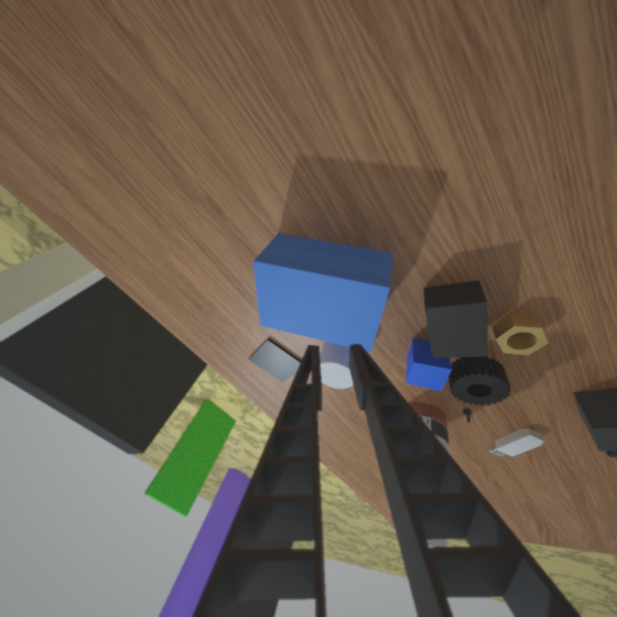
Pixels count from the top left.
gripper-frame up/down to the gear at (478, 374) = 0.06 metres down
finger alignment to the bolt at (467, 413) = 0.14 metres to the right, 0.12 metres down
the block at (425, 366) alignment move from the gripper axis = 0.08 metres to the right, 0.05 metres down
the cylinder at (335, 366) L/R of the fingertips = Right
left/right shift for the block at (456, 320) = 0.08 metres to the right
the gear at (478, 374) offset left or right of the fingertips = 0.12 metres to the right
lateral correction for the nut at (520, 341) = Right
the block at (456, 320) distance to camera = 0.17 metres
